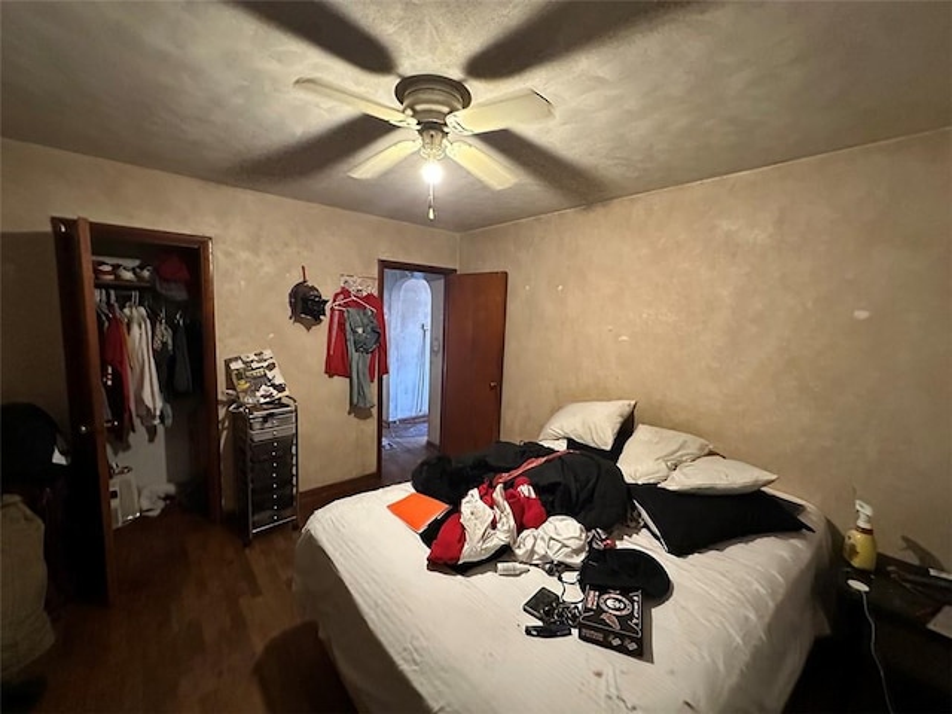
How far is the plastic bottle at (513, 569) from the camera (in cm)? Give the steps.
Endpoints: (495, 568), (530, 568)
Actual size ~ 12.2 cm
Size in pixels = 530 - 495 = 35 px
Focal length ~ 380 px
Depth = focal length * actual size / size in pixels = 380 * 12.2 / 35 = 132.5 cm
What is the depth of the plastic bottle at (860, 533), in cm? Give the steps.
Endpoints: (860, 499), (860, 570)
Actual size ~ 30.5 cm
Size in pixels = 570 - 499 = 71 px
Depth = focal length * actual size / size in pixels = 380 * 30.5 / 71 = 163.2 cm
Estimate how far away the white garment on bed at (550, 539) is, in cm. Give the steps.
Endpoints: (513, 544), (588, 549)
Actual size ~ 28.2 cm
Size in pixels = sqrt((588 - 513)**2 + (549 - 544)**2) = 75 px
Depth = focal length * actual size / size in pixels = 380 * 28.2 / 75 = 142.9 cm
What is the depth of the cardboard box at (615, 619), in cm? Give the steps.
Endpoints: (612, 589), (612, 650)
Actual size ~ 17.9 cm
Size in pixels = 650 - 589 = 61 px
Depth = focal length * actual size / size in pixels = 380 * 17.9 / 61 = 111.5 cm
